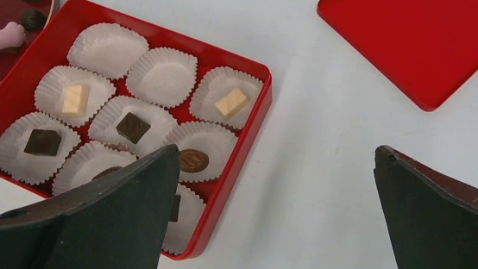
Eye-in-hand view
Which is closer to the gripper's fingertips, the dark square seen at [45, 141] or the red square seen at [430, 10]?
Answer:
the dark square
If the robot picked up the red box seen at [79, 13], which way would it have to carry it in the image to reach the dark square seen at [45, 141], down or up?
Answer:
down
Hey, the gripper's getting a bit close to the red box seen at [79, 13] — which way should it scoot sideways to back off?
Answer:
right
